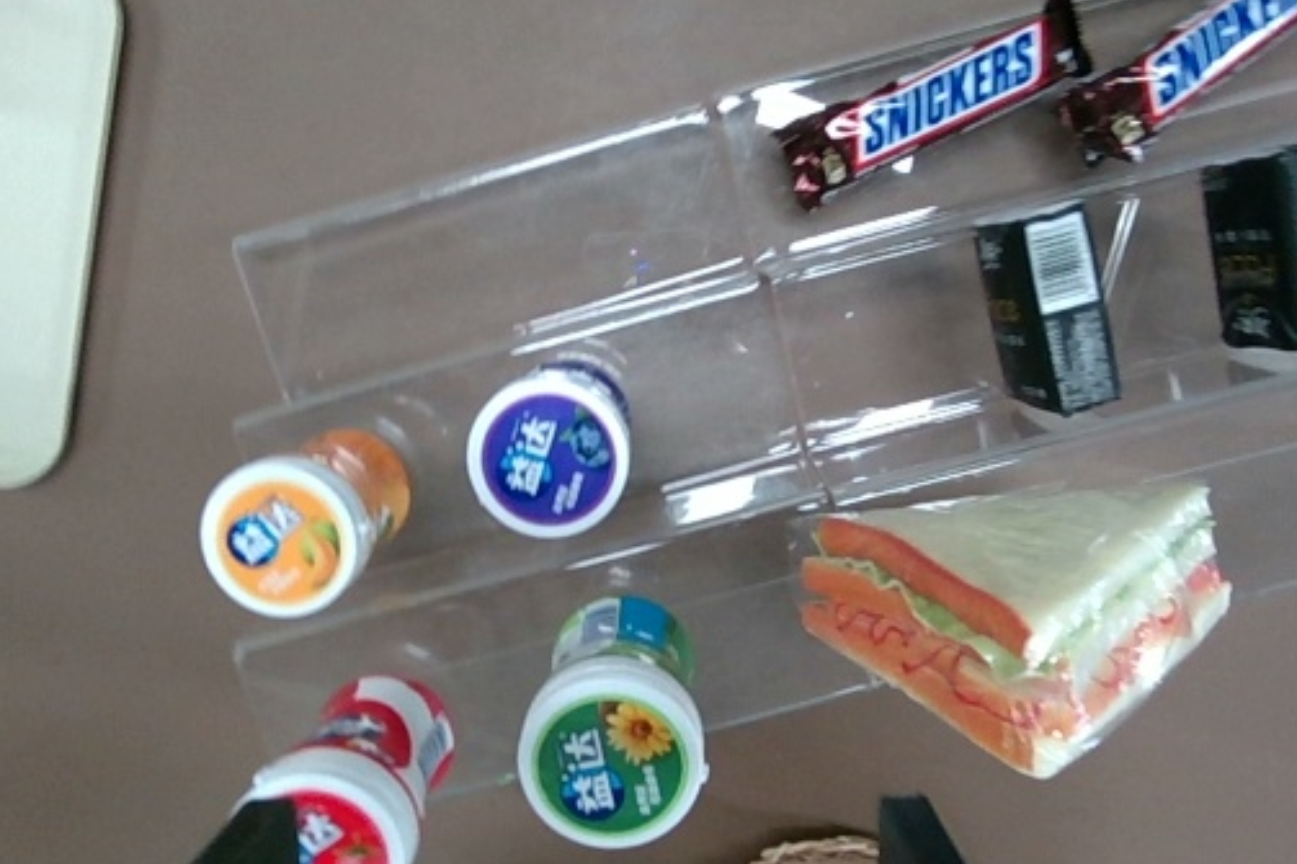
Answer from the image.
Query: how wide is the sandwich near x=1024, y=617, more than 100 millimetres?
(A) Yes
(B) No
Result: A
